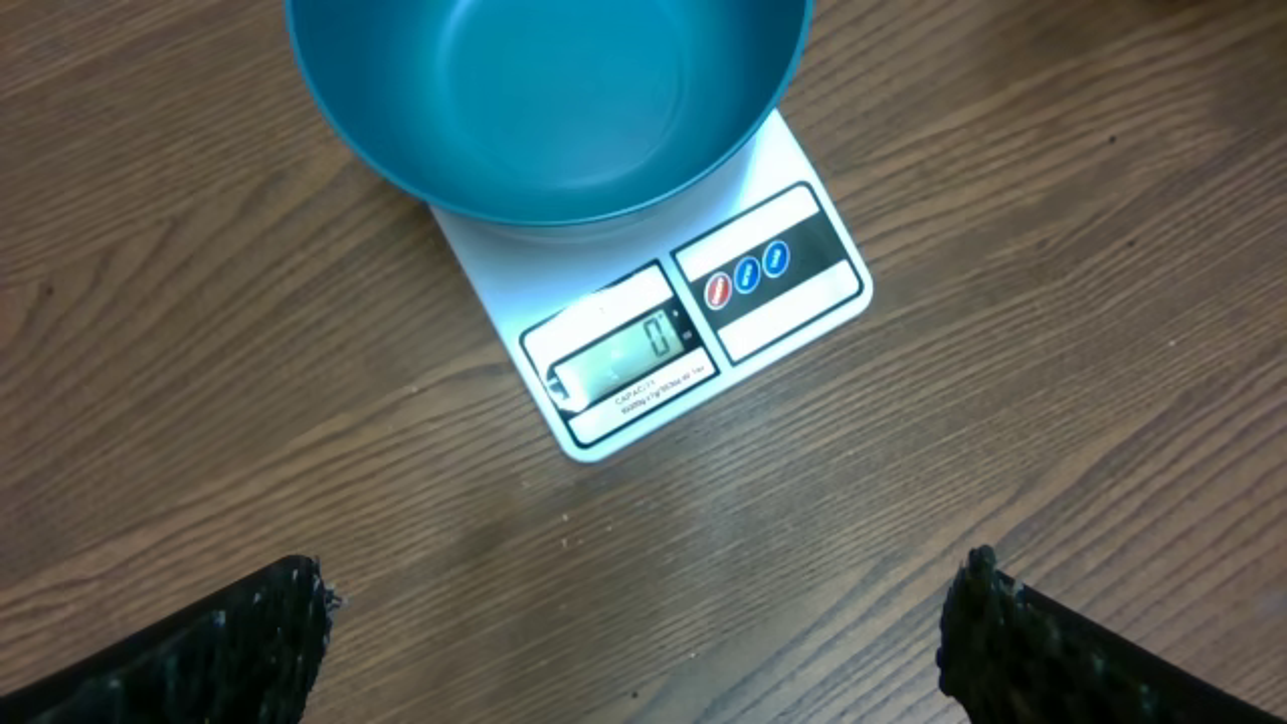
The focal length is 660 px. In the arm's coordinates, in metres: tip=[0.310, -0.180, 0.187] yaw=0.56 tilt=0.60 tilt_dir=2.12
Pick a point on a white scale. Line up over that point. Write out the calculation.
White scale: at (650, 302)
Spot straight below the gripper: (638, 502)
Error right in the picture ≈ 0.004 m
Error up in the picture ≈ 0.084 m
Picture right, in the arm's axes = (cos(yaw), sin(yaw)) = (cos(0.56), sin(0.56)) = (0.847, 0.531)
Picture up, in the arm's axes = (-sin(yaw), cos(yaw)) = (-0.531, 0.847)
Move = error right · picture right + error up · picture up = 0.004 · (0.847, 0.531) + 0.084 · (-0.531, 0.847) = (-0.041, 0.073) m
Goal = tip + move = (0.310, -0.180) + (-0.041, 0.073) = (0.269, -0.107) m
Length of the move = √((-0.041)² + 0.073²) = 0.084 m
Lined up already (within 0.02 m)? 0.084 ≥ 0.02, so no
